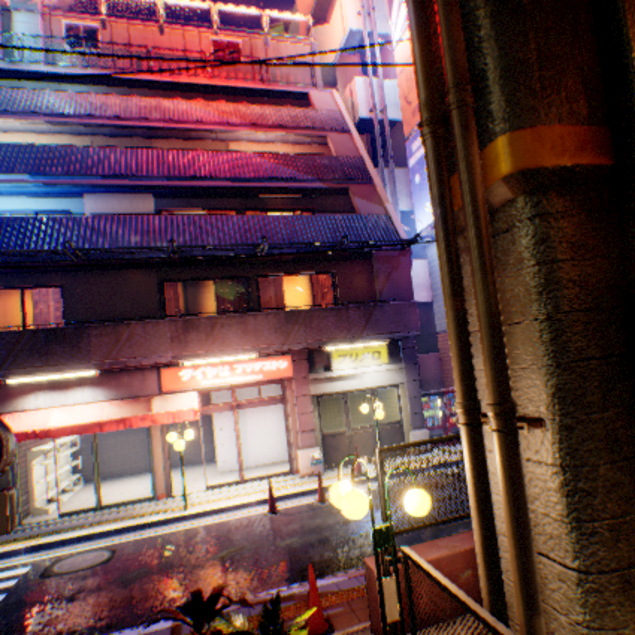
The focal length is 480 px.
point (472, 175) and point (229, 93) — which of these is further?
point (229, 93)

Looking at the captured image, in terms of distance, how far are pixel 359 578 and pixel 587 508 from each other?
5155 millimetres

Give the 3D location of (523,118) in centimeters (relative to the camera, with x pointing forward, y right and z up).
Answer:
(368, 166, 159)

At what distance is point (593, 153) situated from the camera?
12.1 feet

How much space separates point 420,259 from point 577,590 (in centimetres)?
2138

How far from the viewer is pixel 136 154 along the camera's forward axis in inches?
710

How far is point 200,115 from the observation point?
2036cm

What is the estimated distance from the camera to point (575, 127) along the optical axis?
3.67 m

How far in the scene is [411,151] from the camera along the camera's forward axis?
22.0 meters

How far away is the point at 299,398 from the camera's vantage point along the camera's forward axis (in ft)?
52.7

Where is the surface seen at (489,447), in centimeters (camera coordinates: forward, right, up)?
(446, 169, -127)

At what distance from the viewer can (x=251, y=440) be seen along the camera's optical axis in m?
18.9

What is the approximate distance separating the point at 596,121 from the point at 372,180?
15841mm

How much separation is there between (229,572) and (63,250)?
29.9 feet

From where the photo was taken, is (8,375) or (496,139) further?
(8,375)

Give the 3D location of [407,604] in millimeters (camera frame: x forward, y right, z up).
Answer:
(5437, 1069, -3364)

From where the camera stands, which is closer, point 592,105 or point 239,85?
point 592,105

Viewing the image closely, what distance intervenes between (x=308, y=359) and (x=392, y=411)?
437cm

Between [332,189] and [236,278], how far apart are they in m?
5.25

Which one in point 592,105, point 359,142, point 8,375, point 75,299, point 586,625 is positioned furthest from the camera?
point 359,142

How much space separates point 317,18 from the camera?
32274 millimetres

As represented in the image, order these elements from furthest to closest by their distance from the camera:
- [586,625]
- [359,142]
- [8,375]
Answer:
1. [359,142]
2. [8,375]
3. [586,625]

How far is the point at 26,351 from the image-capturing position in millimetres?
13807
